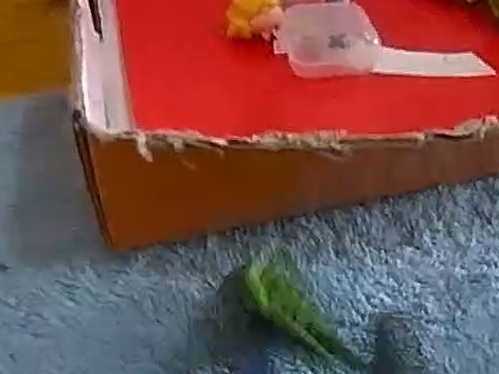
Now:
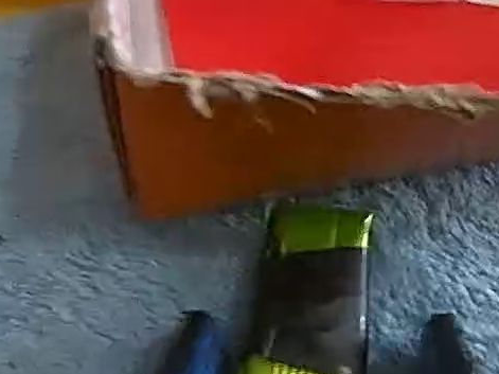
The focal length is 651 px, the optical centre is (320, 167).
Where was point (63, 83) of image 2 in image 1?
[50, 151]
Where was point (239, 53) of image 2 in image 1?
[188, 124]
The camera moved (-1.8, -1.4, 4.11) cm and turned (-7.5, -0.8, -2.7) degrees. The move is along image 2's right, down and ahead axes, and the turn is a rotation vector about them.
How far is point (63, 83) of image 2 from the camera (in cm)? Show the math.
Match in image 1: (50, 151)
Lens distortion: too large to triangulate
Estimated depth ≈ 16.3 cm
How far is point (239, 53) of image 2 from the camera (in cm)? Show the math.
Match in image 1: (188, 124)
Lens distortion: small
Corrected for the turn = (188, 124) rotated by (7.5, 0.8, 2.7) degrees = (199, 31)
Parallax in x = 199 - 239 = -40 px
Pixels from centre = 199 - 320 = -121 px
Depth = (focal length · move right - pixels from centre · move ahead) / parallax = (651 · (-1.8) - (-121) · 4.11) / (-40) = (-1171.8 - (-497.31)) / (-40) = -674.49 / (-40) = 16.9 cm
